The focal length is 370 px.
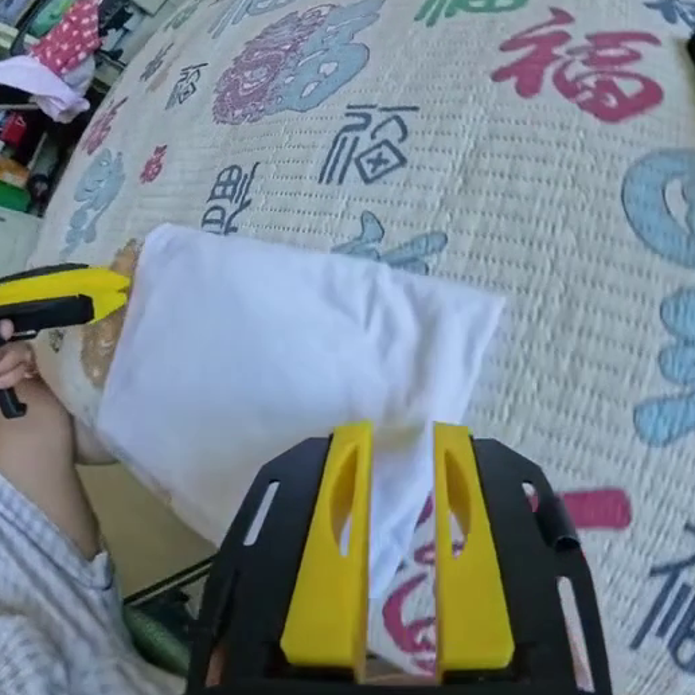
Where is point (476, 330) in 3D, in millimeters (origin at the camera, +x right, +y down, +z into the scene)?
(61, -10, 175)

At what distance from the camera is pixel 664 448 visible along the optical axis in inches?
5.16

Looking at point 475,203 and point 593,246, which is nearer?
point 593,246

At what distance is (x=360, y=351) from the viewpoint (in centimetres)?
19.9

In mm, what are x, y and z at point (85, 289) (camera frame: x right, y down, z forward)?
(-236, -63, 304)

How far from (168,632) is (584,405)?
438 mm

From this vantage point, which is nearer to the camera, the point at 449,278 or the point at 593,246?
the point at 593,246

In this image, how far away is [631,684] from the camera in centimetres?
10.4

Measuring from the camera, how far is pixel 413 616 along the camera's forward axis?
0.181 m

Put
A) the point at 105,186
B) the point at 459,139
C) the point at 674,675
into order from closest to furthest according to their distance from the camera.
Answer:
1. the point at 674,675
2. the point at 459,139
3. the point at 105,186

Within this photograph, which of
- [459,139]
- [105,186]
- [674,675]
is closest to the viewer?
[674,675]

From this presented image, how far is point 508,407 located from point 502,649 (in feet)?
0.457

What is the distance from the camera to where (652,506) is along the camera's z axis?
0.128 m

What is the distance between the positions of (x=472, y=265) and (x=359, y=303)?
0.063 m

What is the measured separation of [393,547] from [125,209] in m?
0.445

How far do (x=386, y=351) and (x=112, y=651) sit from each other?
0.379 meters

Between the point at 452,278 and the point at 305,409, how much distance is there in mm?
107

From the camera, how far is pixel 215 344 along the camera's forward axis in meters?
0.246

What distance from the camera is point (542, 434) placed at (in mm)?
161

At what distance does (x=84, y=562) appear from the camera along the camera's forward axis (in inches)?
12.72

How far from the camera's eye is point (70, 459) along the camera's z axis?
437mm

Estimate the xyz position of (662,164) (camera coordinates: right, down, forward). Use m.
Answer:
(0.161, -0.111, 0.150)

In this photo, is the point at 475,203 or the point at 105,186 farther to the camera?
the point at 105,186
